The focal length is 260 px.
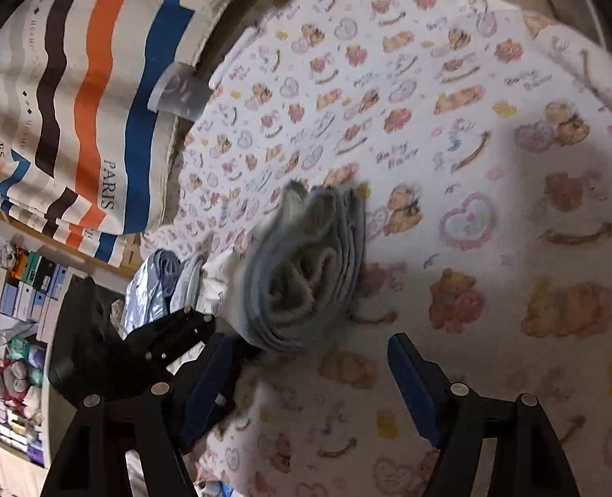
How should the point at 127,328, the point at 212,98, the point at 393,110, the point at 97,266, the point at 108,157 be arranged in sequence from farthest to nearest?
the point at 97,266 > the point at 127,328 > the point at 108,157 > the point at 212,98 > the point at 393,110

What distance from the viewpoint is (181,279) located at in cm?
45.1

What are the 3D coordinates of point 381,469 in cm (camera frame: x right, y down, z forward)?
(4.3, 12.6, 10.5)

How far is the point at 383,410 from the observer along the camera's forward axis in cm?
12.3

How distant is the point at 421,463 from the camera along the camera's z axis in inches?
3.57

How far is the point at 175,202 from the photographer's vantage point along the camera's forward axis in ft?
1.98

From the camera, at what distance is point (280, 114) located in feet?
1.26

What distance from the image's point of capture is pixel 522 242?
0.09 m

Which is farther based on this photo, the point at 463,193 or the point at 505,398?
the point at 463,193

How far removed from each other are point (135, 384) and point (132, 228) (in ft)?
1.87

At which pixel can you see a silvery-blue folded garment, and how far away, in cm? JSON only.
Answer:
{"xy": [153, 287], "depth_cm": 43.5}

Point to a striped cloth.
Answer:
(81,108)

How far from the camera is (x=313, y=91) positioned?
1.108 ft

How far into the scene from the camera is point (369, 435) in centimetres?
12.2

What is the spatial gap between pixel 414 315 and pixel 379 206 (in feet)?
0.28

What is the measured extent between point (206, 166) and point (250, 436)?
48.9 centimetres

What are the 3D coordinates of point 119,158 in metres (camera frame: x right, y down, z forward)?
(-0.408, -0.206, 0.441)

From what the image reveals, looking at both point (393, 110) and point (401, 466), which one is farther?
point (393, 110)

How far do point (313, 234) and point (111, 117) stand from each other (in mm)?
517
